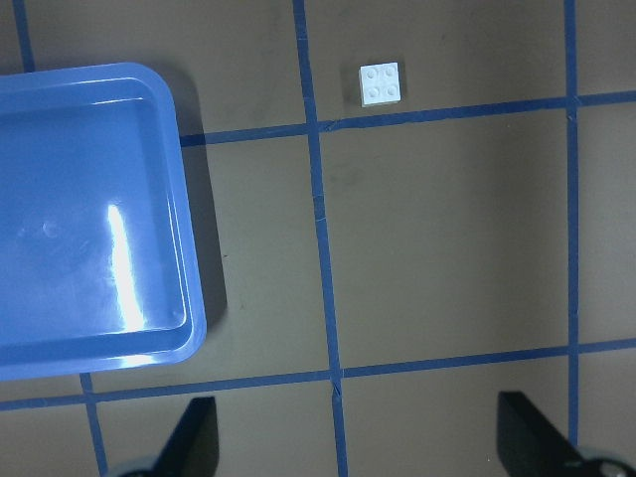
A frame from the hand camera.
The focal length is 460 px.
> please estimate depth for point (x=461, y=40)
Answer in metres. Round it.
I'd estimate 0.41 m.
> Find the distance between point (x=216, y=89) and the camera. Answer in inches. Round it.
The camera is 16 in from point (x=216, y=89).
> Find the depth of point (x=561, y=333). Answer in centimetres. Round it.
46 cm.
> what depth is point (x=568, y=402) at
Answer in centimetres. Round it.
It's 47 cm away.
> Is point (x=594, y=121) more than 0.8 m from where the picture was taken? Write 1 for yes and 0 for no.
0
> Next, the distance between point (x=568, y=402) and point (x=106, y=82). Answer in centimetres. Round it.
About 53 cm apart.
